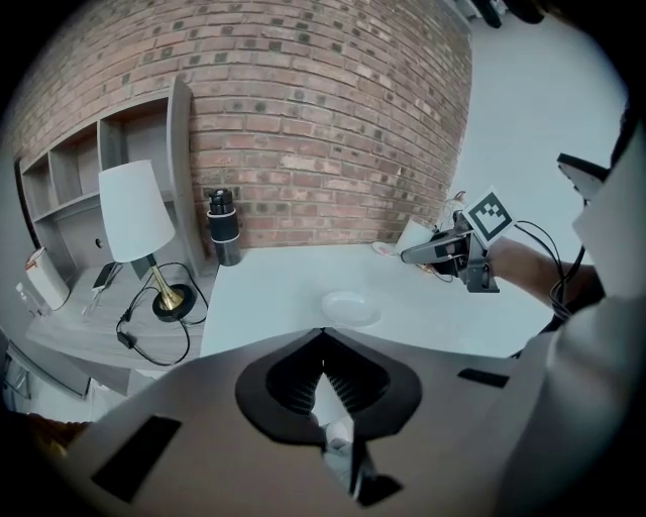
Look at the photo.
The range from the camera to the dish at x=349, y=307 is 0.428m.
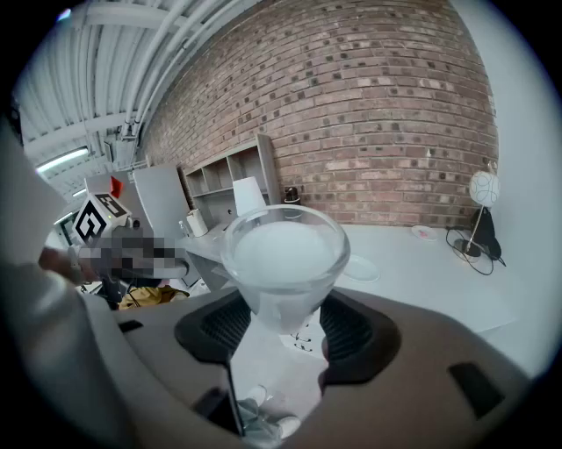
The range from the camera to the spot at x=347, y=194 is 0.691m.
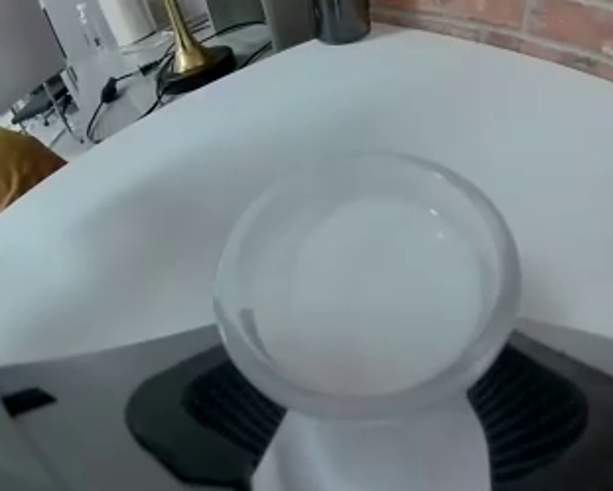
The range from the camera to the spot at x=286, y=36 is 0.417m.
